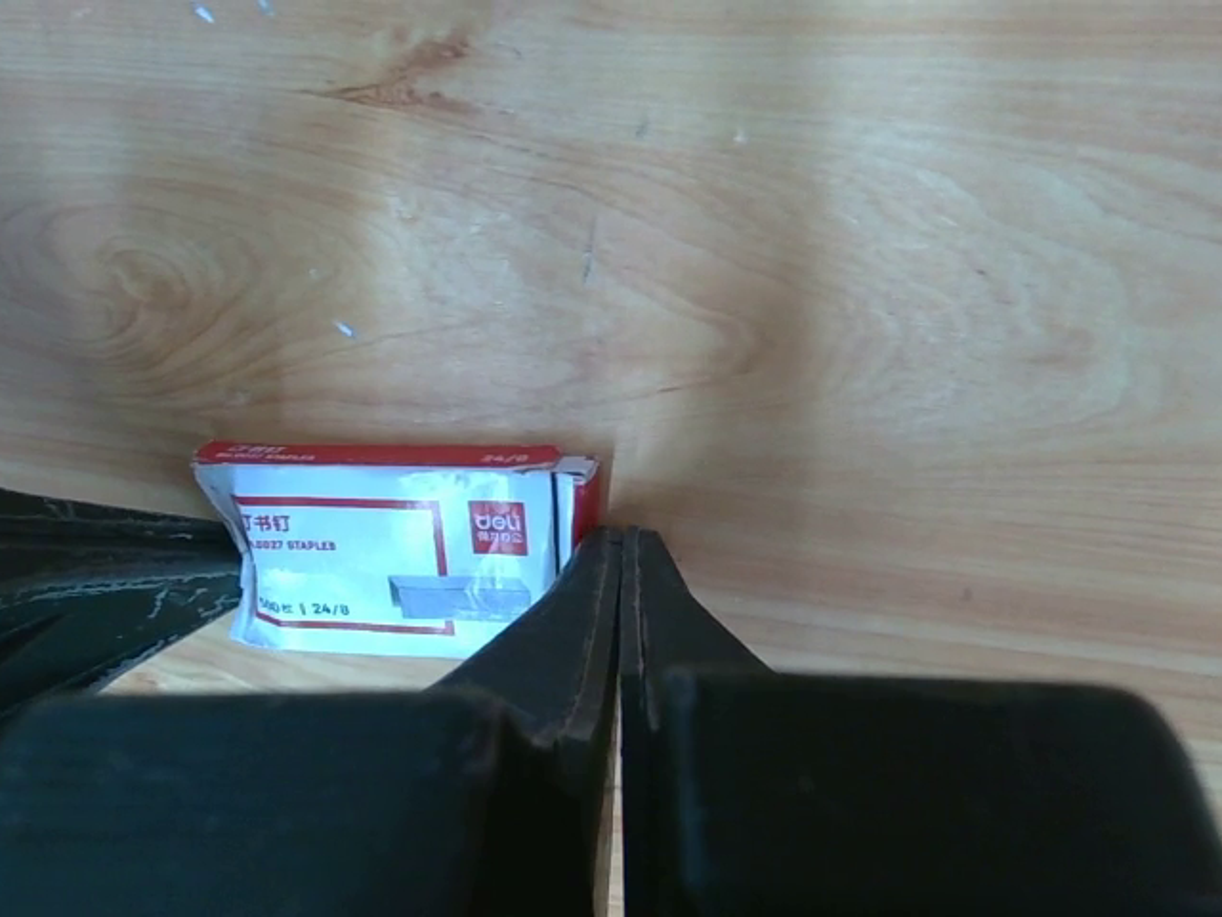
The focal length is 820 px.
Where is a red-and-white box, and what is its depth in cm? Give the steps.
Position in the image: (405, 543)
Endpoints: (396, 653), (399, 447)
Span in the image = √((399 − 396)² + (653 − 447)²) = 206 px
Actual span ≈ 3.9 cm
Distance = focal length × actual span / span in the image = 820 × 3.9 / 206 = 15.5 cm
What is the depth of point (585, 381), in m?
0.14
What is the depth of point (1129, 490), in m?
0.13
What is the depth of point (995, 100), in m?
0.12
